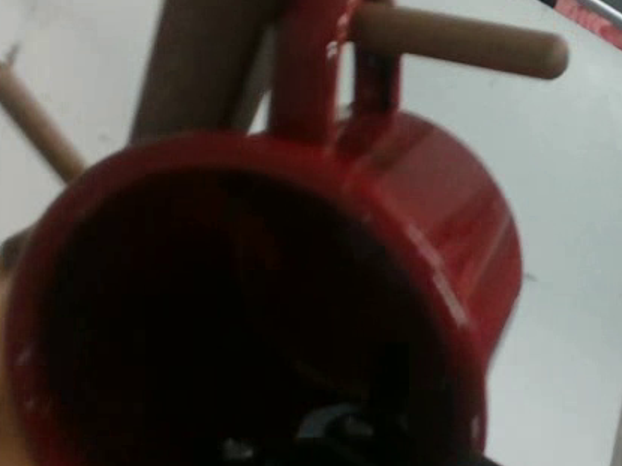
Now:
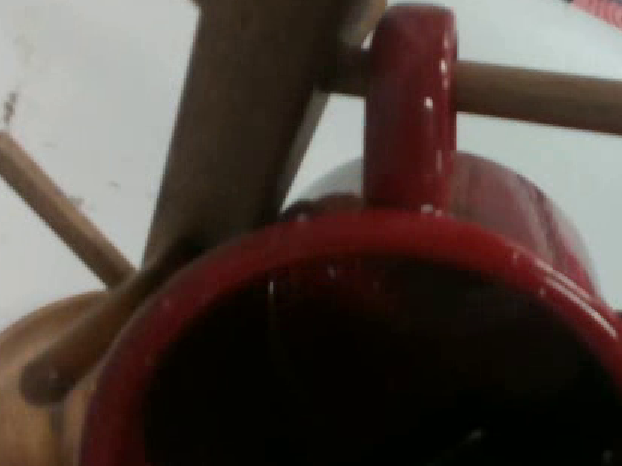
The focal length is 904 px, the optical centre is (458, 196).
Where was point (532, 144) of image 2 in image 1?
[502, 134]
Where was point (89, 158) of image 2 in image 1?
[83, 110]
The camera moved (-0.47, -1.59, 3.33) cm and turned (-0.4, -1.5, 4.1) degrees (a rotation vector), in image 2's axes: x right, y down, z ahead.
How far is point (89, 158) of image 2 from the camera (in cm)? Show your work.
Same point in image 1: (83, 110)
Lens distortion: small
With the camera's turn undone = (83, 110) rotated by (0.4, 1.5, -4.1) degrees = (105, 131)
Disparity in y = 131 - 158 = -27 px
Pixels from centre = 131 - 196 = -65 px
Depth = (focal length * move down - pixels from centre * move ahead) / disparity = (904 * (-1.59) - (-65) * 3.33) / (-27) = (-1437.36 - (-216.45)) / (-27) = -1220.91 / (-27) = 45.2 cm
